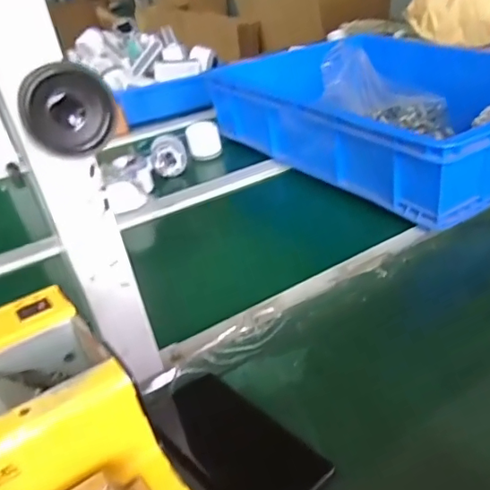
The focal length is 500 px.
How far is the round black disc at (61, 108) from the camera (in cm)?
30.9
